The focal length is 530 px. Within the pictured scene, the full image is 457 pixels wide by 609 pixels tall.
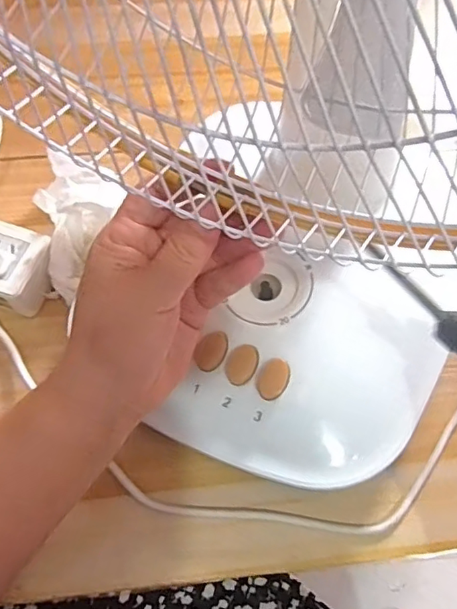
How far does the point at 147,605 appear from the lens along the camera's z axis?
1.231ft

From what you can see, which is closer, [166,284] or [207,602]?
[166,284]

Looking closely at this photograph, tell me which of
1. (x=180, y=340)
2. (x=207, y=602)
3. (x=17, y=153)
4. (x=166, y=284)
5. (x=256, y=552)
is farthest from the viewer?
(x=17, y=153)

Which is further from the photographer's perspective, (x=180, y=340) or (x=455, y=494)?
(x=455, y=494)

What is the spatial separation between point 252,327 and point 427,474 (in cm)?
15.5

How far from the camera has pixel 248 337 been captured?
32.4 centimetres

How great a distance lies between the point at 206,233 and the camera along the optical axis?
0.255 m

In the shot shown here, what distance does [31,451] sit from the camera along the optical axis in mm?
262

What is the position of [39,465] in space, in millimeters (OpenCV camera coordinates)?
(-93, 80, 265)

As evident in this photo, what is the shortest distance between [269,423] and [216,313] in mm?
75

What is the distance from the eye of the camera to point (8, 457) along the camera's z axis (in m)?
0.260

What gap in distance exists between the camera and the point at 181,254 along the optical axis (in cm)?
25.5

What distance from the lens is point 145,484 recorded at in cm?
34.4

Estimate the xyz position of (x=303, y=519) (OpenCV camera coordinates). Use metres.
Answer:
(0.049, 0.141, 0.331)

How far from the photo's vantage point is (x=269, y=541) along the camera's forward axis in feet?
1.074

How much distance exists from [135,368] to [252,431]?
0.302ft

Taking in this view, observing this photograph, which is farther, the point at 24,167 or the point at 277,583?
the point at 24,167

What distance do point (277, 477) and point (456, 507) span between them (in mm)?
124

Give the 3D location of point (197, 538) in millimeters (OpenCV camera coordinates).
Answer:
(-20, 149, 325)

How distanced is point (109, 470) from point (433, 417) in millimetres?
224

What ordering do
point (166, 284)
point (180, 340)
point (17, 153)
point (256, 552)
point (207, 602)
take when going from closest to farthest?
1. point (166, 284)
2. point (180, 340)
3. point (256, 552)
4. point (207, 602)
5. point (17, 153)

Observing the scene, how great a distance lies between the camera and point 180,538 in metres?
0.327

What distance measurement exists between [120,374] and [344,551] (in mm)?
188
